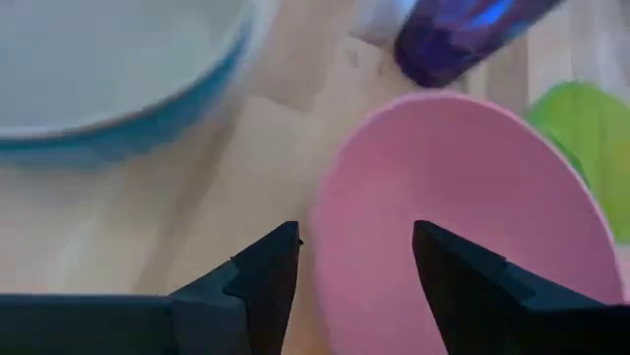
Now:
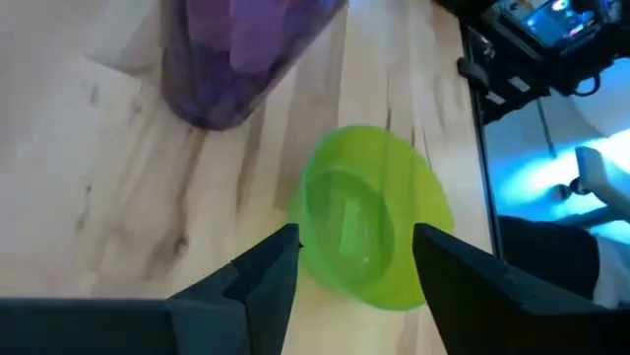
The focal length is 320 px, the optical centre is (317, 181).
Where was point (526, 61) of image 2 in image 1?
out of view
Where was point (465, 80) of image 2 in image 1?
out of view
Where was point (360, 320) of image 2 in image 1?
hidden
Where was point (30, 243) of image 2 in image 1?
[323, 156]
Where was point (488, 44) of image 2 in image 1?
out of view
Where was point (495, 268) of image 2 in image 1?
on the gripper
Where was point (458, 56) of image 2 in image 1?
out of view
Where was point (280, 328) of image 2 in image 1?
on the gripper
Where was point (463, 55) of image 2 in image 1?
out of view
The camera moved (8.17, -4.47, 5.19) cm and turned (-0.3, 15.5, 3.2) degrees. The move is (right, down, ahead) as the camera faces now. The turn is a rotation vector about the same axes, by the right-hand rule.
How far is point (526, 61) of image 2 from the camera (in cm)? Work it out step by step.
Same point in image 1: out of view, so can't triangulate
Depth ~ 50.1 cm
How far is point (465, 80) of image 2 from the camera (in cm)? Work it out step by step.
Same point in image 1: out of view, so can't triangulate
Depth ~ 43.1 cm
